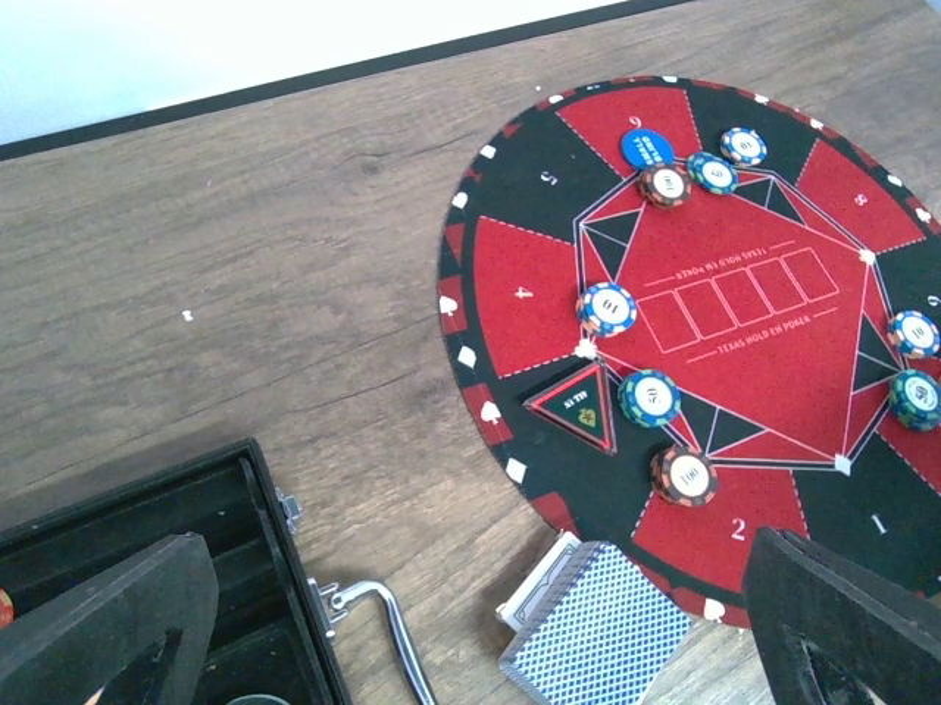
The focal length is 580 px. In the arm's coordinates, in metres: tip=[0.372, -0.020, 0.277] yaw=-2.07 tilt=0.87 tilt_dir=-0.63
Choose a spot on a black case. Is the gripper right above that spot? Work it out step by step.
Black case: at (269, 646)
Where the gripper would land: (407, 605)
Offset right in the image ≈ -0.072 m
Offset up in the image ≈ -0.021 m
Image right, in the arm's axes = (cos(yaw), sin(yaw)) = (cos(-2.07), sin(-2.07)) = (-0.479, -0.878)
Image up, in the arm's axes = (-sin(yaw), cos(yaw)) = (0.878, -0.479)
Move = offset right · image right + offset up · image up = -0.072 · (-0.479, -0.878) + (-0.021) · (0.878, -0.479) = (0.016, 0.073) m
Goal = tip + move = (0.372, -0.020) + (0.016, 0.073) = (0.388, 0.053) m
Length of the move = √(0.016² + 0.073²) = 0.075 m
Lined up (within 0.02 m)? 0.075 ≥ 0.02, so no
